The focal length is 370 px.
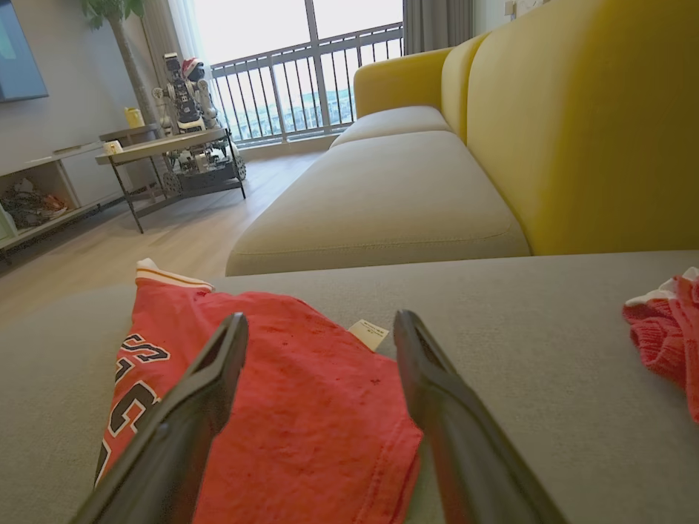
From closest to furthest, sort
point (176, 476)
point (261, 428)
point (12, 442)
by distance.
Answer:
point (176, 476), point (261, 428), point (12, 442)

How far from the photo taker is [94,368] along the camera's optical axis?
0.334 m

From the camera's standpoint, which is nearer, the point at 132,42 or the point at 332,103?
the point at 132,42

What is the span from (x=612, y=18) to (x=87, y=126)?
3.399 m

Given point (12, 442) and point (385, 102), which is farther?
point (385, 102)

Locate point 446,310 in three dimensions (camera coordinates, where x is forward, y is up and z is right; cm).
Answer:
(34.6, -4.6, 8.9)

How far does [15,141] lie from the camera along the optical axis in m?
2.200

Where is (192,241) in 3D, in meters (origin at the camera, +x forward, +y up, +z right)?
(1.848, 0.109, -0.815)

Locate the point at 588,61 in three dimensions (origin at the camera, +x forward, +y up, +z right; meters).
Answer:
(0.494, 0.250, 0.298)

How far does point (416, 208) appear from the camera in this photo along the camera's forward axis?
0.702 meters

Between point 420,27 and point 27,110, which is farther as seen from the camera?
point 420,27

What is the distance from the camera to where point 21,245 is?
89.83 inches

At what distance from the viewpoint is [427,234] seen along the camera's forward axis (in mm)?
640

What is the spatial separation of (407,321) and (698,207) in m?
0.606

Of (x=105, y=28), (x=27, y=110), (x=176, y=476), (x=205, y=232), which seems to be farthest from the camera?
(x=105, y=28)

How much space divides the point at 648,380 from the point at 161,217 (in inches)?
102.46

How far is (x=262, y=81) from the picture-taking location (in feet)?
12.600

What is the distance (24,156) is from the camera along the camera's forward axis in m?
2.245

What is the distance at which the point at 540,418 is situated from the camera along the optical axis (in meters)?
0.231

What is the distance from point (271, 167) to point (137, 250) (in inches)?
67.95

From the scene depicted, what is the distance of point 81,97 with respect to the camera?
2.740 meters

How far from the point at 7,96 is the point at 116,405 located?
2.941 metres

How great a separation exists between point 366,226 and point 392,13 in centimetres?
351.7
